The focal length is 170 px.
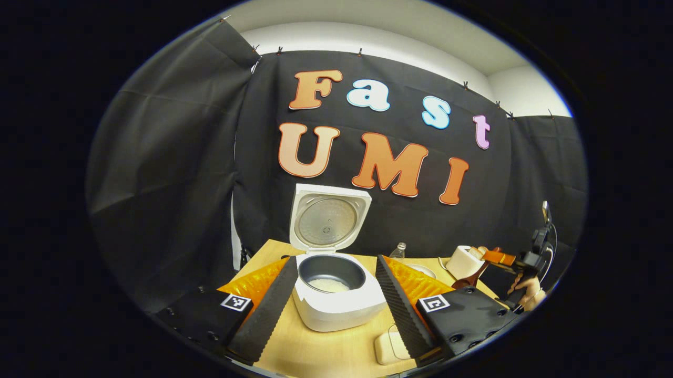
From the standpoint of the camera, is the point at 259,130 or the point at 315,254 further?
the point at 259,130

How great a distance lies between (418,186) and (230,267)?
1.30m

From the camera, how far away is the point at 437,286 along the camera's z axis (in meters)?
0.07

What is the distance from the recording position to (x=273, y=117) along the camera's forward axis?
0.86m

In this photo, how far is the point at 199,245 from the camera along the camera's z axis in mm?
591

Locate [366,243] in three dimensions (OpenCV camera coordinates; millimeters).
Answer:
(171, 341, 862)

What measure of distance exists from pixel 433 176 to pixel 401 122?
358mm

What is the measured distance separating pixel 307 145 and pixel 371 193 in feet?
1.42

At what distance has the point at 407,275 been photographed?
3.88 inches

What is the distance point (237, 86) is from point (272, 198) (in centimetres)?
81.4

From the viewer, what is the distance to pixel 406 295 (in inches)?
2.92

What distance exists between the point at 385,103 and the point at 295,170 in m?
0.63

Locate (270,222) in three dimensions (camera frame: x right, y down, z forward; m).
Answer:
(-0.407, 0.245, 0.990)

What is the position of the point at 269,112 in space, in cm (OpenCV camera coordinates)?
(-38.1, -50.5, 84.4)

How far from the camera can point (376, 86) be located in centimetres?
74.8

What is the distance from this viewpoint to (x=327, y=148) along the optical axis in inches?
32.42

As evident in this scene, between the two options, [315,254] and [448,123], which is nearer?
[315,254]

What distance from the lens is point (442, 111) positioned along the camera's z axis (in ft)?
2.25

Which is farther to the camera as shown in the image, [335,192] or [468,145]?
[468,145]

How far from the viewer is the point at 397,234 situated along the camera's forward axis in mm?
834

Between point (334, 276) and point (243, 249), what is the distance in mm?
773
